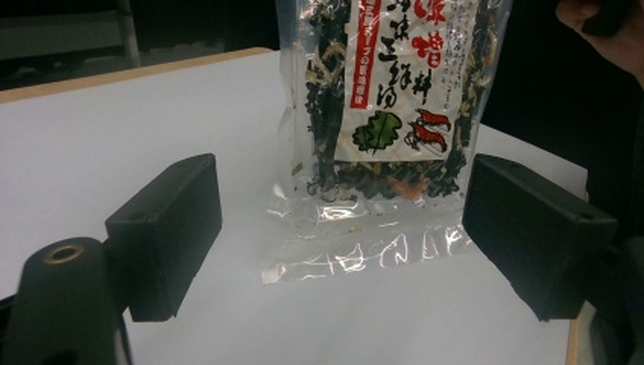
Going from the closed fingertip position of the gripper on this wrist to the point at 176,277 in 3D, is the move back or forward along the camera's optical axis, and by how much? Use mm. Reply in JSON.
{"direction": "back", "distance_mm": 31}

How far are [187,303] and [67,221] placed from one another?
11.1cm

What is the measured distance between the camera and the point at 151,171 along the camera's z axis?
0.934 feet

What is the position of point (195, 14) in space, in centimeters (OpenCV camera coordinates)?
(-87.2, -115.8, 225.3)

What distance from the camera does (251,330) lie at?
18.9cm

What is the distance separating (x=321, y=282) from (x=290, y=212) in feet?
0.231

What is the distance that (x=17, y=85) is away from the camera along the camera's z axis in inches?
64.95

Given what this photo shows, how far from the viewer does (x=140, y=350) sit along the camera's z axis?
17.1cm

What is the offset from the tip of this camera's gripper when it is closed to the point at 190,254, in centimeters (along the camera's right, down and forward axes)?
(-3.8, 2.3, -2.4)

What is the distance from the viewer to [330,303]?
0.695 feet

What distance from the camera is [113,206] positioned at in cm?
24.5

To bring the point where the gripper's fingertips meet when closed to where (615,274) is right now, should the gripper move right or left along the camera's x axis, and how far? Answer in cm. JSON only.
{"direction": "right", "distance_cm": 5.3}

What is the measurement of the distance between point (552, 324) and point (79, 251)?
0.277m

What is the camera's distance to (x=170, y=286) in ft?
0.245

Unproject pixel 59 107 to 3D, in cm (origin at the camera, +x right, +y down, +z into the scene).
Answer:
(-27.3, -7.9, 34.1)

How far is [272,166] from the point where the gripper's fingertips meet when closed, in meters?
0.220

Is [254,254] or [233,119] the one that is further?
[233,119]

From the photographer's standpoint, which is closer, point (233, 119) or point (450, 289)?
point (450, 289)

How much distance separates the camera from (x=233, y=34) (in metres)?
1.436

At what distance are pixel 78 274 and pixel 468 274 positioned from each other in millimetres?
254

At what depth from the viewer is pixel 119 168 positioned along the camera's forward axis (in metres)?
0.280

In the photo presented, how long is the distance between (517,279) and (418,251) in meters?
0.181

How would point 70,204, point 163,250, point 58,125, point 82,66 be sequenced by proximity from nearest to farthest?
point 163,250, point 70,204, point 58,125, point 82,66

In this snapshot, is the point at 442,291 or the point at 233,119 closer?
the point at 442,291

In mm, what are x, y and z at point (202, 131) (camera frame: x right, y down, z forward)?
(-126, -54, 349)

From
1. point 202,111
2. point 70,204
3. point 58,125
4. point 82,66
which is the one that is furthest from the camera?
point 82,66

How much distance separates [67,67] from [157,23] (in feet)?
2.006
